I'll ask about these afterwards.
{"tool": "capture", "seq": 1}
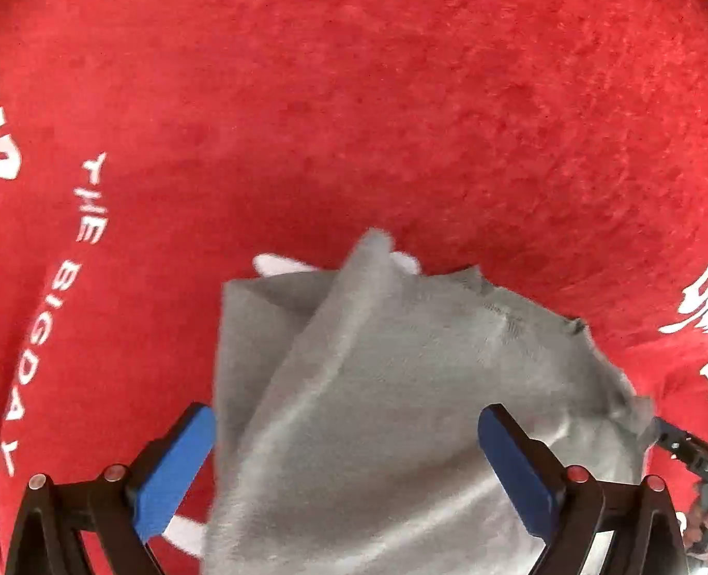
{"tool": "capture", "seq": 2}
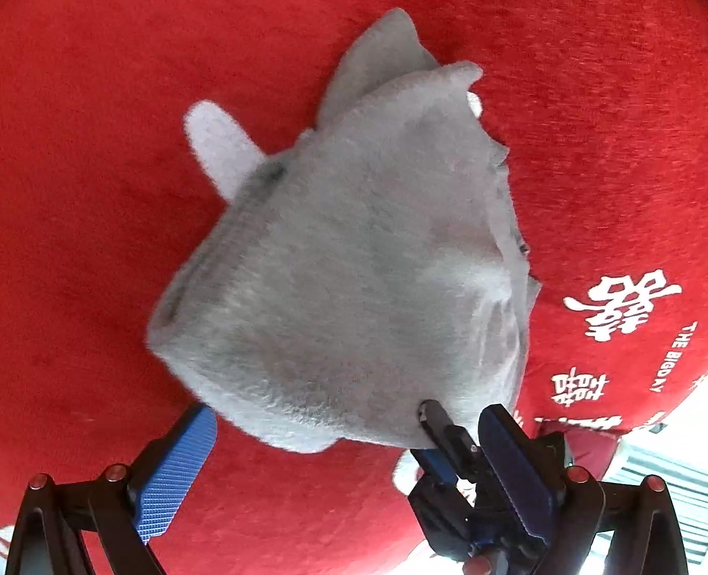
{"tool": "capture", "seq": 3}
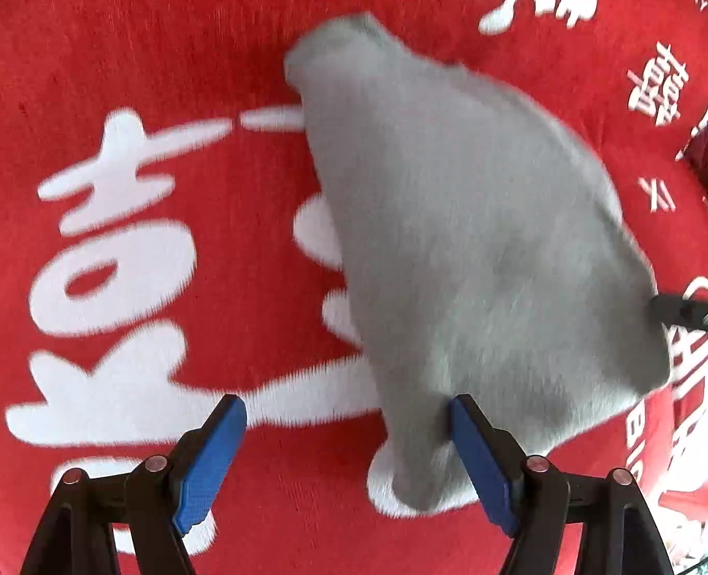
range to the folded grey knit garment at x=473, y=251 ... 0.12 meters
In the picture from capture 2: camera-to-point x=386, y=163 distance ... 0.15 meters
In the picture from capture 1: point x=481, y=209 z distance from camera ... 0.16 meters
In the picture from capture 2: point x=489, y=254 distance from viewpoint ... 0.23 meters
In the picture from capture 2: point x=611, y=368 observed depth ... 0.50 meters
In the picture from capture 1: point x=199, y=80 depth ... 0.11 meters
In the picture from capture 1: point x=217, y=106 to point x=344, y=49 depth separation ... 0.02 meters
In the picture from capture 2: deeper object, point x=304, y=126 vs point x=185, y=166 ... Point x=304, y=126
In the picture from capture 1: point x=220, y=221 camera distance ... 0.18 meters
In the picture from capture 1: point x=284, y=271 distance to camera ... 0.21 meters
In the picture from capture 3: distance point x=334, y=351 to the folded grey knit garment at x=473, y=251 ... 0.08 meters
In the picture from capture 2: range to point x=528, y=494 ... 0.06 meters
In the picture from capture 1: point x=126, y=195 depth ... 0.17 meters
